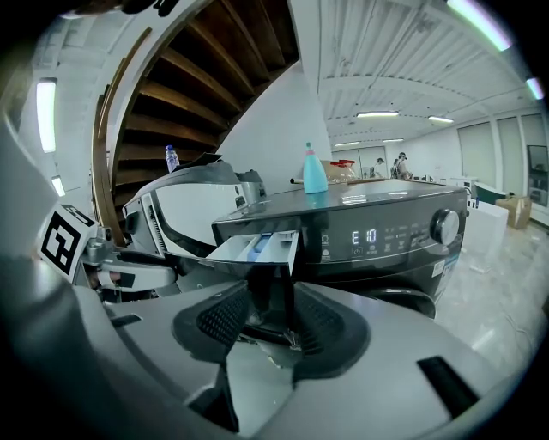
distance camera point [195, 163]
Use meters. It's about 0.59 m away.
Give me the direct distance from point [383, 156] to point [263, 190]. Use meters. They're about 6.16 m apart.
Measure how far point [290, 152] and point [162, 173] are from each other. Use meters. roughly 1.57 m
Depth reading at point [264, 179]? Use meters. Close to 1.64 m.
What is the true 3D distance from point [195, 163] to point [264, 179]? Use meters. About 1.12 m.
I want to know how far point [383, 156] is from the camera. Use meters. I'd estimate 4.35 m.
